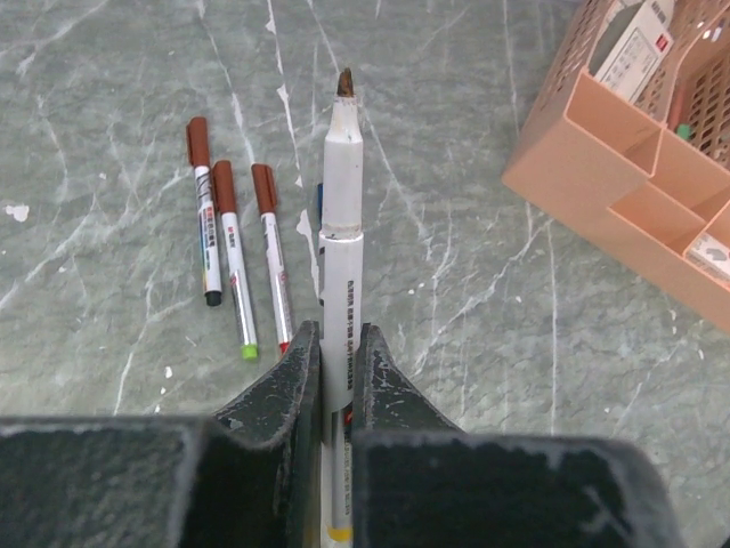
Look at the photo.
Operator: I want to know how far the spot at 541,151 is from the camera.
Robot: 0.391 m
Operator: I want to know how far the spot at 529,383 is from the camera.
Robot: 0.365 m
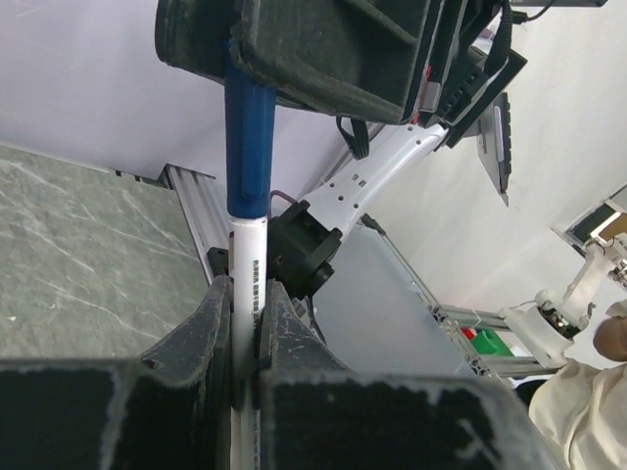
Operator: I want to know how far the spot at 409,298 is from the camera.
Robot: 0.847 m
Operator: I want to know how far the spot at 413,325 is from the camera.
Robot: 0.771 m
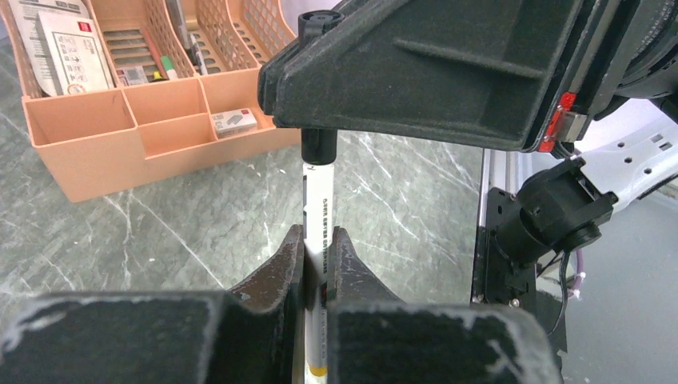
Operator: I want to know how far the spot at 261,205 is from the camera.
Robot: 0.422 m
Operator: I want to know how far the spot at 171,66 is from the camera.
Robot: 0.492 m
